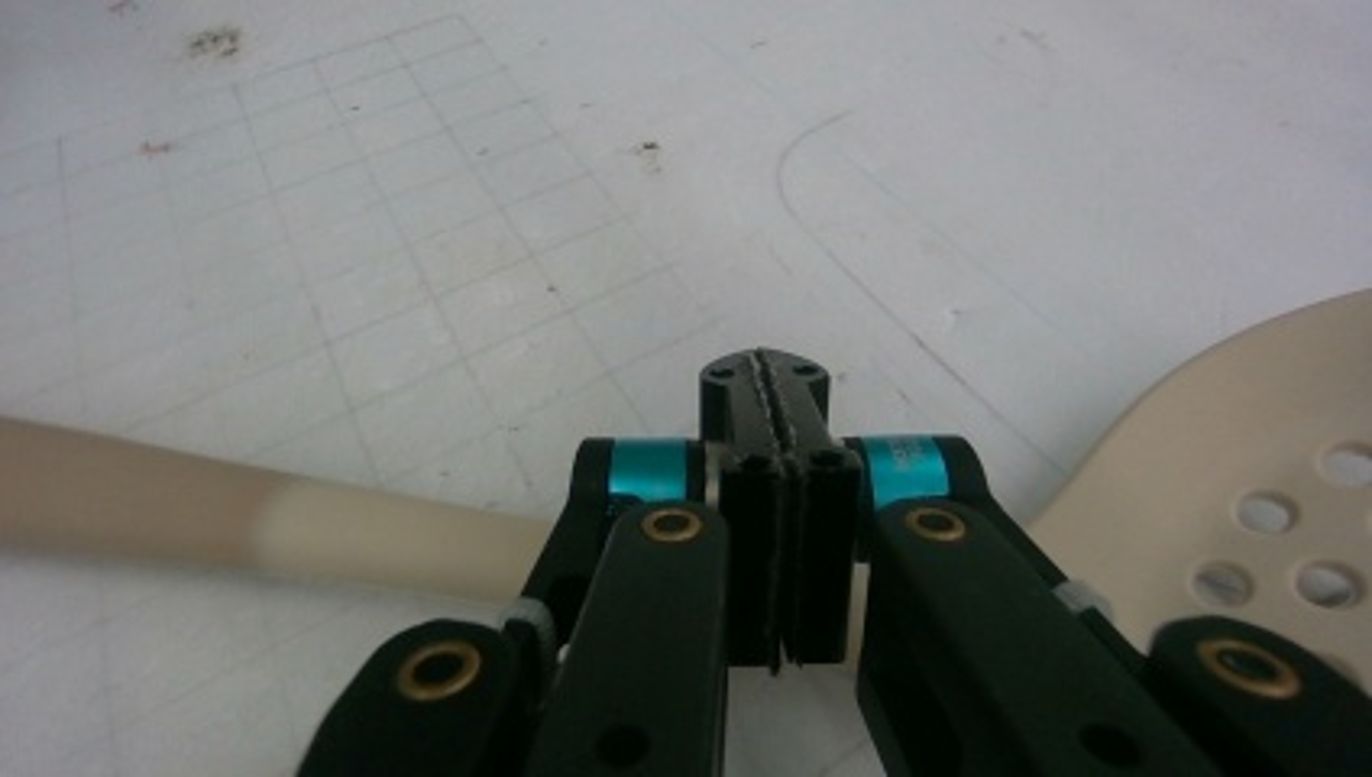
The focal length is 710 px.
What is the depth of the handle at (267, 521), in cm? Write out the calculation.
Physical size ≈ 1.7 cm
Edge pixels: (257, 575), (277, 470)
Apparent size = sqrt((277 - 257)^2 + (575 - 470)^2) = 107 px
Distance = focal length * physical size / apparent size = 710 * 1.7 / 107 = 11.3 cm
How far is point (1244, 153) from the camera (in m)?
0.169
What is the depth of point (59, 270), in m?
0.167
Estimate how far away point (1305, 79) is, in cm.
18.5
